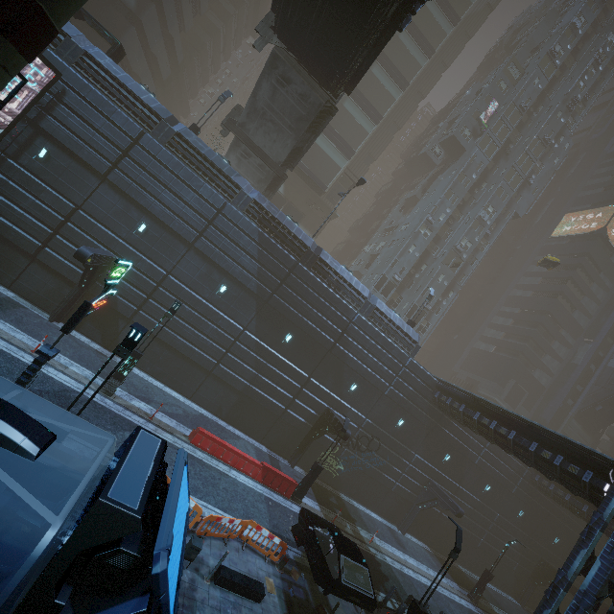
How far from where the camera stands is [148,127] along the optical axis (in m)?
18.8

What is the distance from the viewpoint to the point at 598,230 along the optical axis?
167 feet

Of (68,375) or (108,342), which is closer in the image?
(68,375)

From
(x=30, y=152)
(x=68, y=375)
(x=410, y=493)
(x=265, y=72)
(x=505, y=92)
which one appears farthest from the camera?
(x=505, y=92)

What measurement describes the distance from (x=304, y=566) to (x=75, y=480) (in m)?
12.2

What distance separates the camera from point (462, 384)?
50875mm

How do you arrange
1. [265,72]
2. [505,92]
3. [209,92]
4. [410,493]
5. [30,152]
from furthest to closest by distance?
[209,92] → [505,92] → [410,493] → [265,72] → [30,152]

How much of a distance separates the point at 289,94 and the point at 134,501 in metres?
22.7

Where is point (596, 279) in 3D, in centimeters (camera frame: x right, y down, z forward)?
(4796, -453, 5091)

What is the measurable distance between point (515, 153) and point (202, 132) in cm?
6880

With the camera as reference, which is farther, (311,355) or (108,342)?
(311,355)

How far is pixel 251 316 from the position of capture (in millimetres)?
21203

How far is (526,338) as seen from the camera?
4962 centimetres

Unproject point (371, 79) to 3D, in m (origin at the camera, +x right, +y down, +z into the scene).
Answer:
(8.25, -29.04, 39.12)

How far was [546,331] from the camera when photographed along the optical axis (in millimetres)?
49750

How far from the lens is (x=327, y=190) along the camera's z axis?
38594 mm

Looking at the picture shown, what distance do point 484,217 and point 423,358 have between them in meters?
27.1

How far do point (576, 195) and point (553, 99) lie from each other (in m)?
22.8

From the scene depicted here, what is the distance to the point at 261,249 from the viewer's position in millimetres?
20734

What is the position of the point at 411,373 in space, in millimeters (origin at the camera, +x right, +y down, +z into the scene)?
(8477, 5430, 25000)

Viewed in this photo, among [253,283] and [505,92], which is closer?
[253,283]

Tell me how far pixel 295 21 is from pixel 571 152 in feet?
253

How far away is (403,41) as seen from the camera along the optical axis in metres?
39.8
